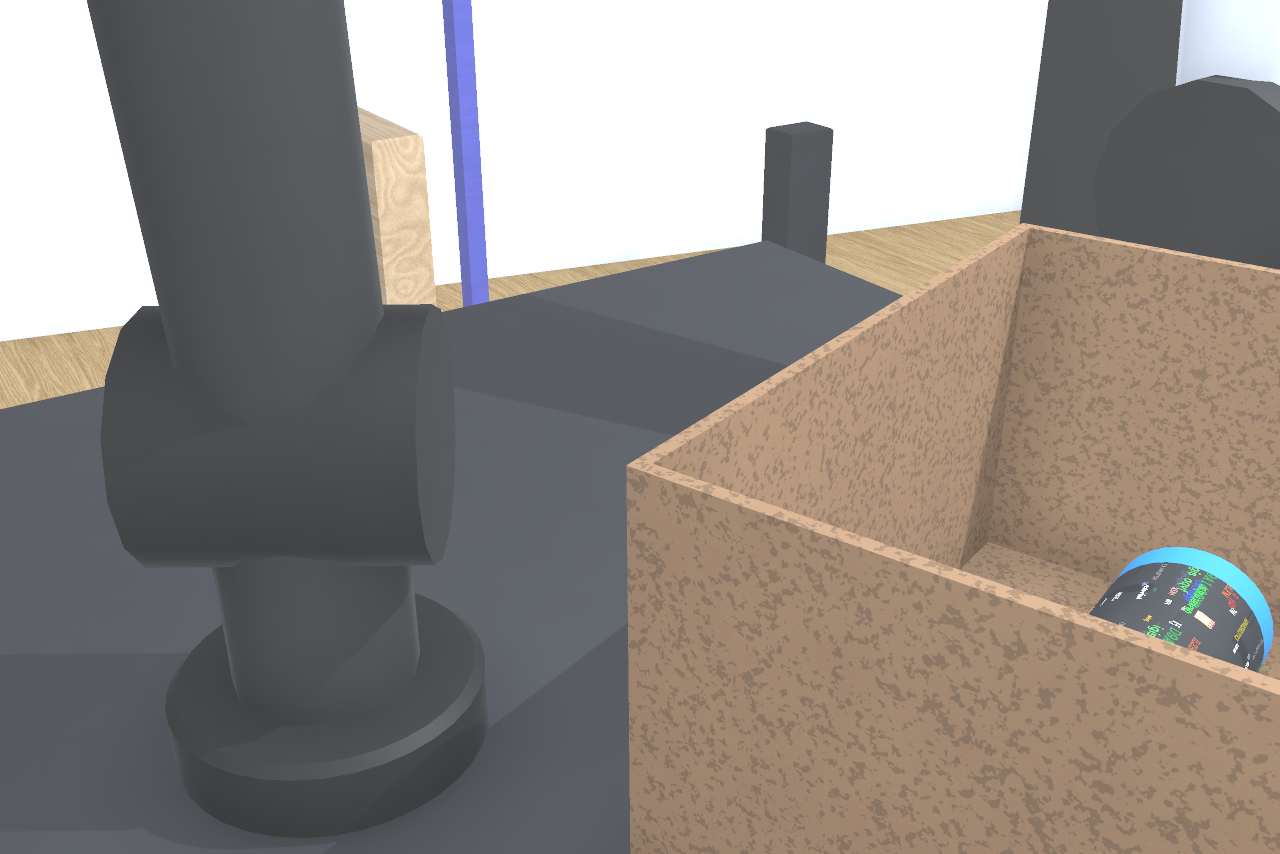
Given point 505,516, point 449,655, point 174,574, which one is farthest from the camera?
point 505,516

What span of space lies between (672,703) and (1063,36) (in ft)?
3.33

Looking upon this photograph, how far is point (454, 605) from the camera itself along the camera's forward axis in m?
0.61

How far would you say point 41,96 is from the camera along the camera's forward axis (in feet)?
8.31

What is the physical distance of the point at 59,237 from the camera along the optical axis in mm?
2651

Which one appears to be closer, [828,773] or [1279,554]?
[828,773]

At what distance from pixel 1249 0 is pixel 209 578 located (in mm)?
552

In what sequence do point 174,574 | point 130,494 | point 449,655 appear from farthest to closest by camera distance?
1. point 174,574
2. point 449,655
3. point 130,494

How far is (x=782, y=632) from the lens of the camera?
1.192 ft

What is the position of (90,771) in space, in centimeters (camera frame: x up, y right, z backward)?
(-13.7, -21.9, -51.0)

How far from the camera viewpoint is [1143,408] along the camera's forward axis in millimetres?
583

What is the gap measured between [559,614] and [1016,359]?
250 millimetres

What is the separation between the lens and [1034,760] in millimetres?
326

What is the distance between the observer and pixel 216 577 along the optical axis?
475mm

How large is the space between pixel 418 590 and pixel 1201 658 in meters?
0.41

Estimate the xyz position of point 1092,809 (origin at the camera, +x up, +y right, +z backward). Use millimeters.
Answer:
(-96, 113, -320)

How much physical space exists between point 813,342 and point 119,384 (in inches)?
22.45

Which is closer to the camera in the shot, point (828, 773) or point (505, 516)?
point (828, 773)

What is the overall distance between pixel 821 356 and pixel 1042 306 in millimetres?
192

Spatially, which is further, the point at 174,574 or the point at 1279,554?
the point at 174,574

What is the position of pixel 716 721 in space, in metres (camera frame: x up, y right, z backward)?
(-0.090, 0.023, -0.393)

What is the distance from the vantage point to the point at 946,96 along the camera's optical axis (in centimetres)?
328.6

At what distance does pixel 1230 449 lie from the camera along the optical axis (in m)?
0.56
